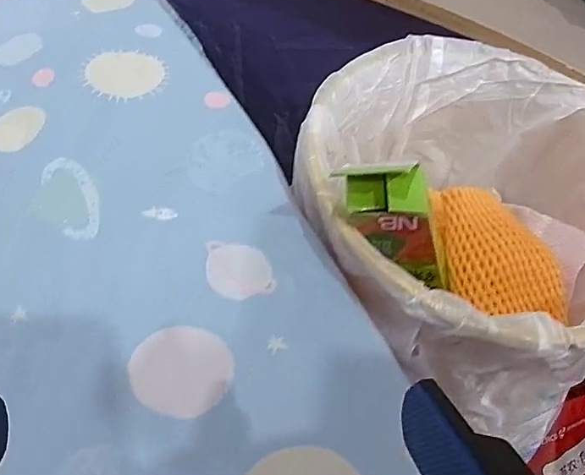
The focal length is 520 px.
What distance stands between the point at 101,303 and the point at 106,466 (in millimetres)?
85

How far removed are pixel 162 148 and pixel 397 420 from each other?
21.5cm

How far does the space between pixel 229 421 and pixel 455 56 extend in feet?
0.99

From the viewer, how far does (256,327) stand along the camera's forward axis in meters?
0.25

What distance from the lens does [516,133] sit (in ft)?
1.27

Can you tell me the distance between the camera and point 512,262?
319mm

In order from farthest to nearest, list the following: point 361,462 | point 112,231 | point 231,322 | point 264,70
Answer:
point 264,70, point 112,231, point 231,322, point 361,462

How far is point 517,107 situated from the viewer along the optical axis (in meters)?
0.38

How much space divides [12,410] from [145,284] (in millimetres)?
93

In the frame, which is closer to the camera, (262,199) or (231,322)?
(231,322)

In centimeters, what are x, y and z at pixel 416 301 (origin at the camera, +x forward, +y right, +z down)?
(23.2, 5.7, 2.9)

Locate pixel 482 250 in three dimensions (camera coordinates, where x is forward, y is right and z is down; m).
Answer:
(0.325, 0.124, 0.008)

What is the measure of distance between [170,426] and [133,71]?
270mm

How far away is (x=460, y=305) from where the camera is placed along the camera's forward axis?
230 millimetres

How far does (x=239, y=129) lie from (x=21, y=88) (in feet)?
0.57

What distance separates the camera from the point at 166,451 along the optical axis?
206 millimetres

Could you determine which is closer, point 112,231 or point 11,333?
point 11,333

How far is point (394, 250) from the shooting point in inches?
10.50

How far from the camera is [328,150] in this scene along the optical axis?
0.30 meters

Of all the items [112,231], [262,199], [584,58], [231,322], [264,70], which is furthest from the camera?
[264,70]

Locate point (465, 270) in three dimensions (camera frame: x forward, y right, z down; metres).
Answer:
(0.326, 0.113, 0.021)

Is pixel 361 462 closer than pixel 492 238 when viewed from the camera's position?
Yes

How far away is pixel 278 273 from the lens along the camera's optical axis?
0.27 m
